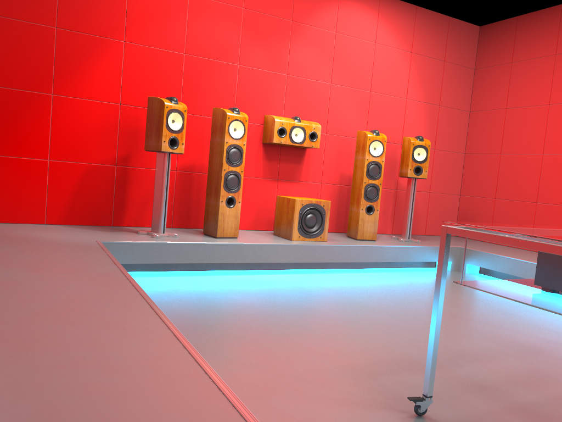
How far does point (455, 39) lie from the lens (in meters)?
5.58

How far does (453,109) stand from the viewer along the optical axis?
5680mm

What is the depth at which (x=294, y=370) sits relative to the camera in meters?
2.02

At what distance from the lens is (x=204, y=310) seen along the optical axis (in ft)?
9.00

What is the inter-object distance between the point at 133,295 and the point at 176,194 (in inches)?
91.3

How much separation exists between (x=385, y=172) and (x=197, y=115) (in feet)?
7.14

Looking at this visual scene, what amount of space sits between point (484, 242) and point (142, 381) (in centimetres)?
508

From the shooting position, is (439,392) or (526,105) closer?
(439,392)

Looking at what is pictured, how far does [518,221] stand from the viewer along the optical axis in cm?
518

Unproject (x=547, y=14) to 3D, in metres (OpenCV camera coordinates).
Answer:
(2.74, -2.02, 5.00)

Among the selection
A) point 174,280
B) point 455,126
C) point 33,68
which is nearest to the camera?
point 174,280

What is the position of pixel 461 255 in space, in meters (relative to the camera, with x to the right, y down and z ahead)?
(1.79, 0.44, 4.83)

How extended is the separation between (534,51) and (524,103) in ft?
1.75

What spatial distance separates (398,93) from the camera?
5.28 meters

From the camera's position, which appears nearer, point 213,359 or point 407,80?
point 213,359

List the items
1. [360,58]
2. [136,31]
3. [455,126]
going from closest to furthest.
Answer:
[136,31] → [360,58] → [455,126]

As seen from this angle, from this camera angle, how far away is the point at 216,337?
2330 mm

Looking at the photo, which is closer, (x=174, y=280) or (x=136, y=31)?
(x=174, y=280)

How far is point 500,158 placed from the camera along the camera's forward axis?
542cm

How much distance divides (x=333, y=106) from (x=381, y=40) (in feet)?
3.02

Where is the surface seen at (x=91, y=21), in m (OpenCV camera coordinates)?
(-1.47, -1.48, 3.79)

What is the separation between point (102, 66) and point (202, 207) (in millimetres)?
1423

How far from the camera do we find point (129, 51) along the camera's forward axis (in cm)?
394
